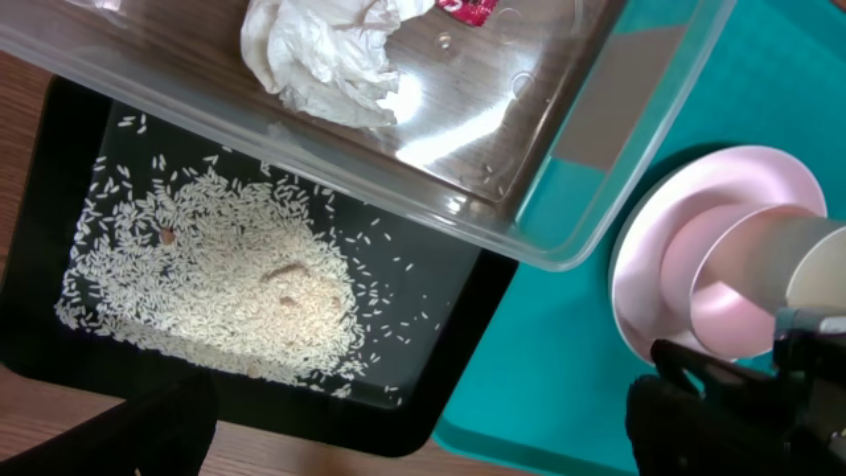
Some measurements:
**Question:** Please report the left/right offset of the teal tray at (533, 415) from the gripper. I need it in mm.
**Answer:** 94 to the right

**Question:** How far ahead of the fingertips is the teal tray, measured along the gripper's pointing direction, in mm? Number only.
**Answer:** 195

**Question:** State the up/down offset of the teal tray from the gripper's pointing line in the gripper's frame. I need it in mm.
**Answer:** 228 down

